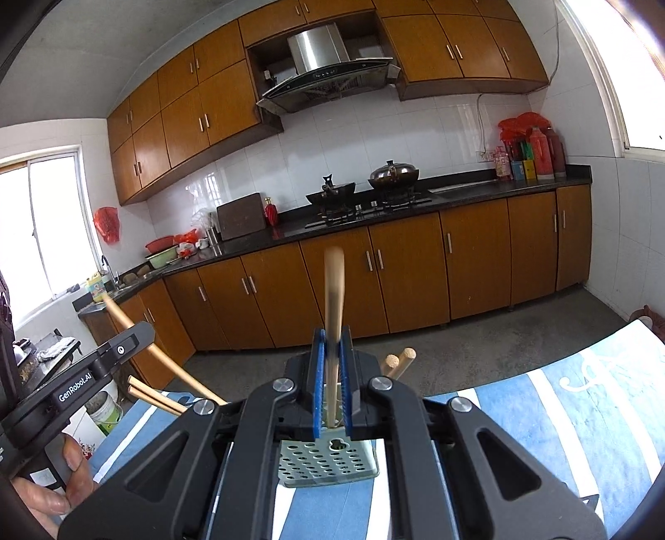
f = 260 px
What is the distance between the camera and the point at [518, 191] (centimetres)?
~108 centimetres
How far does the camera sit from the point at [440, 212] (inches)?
~47 inches
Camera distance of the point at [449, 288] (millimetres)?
~1340 millimetres
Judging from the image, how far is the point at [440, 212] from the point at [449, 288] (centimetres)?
~44 centimetres
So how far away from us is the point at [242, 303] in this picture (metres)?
~1.58 metres
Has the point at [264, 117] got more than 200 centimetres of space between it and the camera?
no
